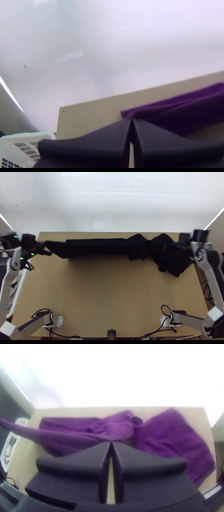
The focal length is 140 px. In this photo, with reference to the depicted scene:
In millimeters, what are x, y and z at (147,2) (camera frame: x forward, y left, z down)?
(422, -121, -297)

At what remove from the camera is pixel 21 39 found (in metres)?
0.449

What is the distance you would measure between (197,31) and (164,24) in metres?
0.185

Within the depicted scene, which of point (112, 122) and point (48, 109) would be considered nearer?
point (112, 122)

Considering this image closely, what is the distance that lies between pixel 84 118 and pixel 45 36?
0.349 m

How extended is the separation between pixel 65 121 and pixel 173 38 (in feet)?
1.869

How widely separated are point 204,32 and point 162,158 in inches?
27.27

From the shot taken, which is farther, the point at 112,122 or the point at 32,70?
the point at 32,70

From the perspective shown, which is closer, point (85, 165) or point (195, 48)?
point (85, 165)

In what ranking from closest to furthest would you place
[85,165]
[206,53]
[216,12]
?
[85,165], [216,12], [206,53]

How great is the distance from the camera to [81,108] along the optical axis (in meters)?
0.531

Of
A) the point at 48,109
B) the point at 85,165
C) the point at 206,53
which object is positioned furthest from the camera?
the point at 48,109

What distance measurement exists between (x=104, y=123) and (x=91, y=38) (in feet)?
1.051

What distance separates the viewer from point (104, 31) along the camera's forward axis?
0.494 metres

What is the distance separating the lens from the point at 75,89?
2.185ft

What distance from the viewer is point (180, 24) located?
1.602ft

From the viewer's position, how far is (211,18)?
18.05 inches

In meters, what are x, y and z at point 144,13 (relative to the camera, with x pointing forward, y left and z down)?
(0.453, -0.115, -0.264)

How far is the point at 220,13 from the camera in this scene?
1.431 ft

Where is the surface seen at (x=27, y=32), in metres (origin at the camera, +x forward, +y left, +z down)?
(0.434, 0.340, -0.200)

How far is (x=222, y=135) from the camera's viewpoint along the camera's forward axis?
306 mm

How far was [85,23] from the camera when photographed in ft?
1.517

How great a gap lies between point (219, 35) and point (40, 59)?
0.885 m
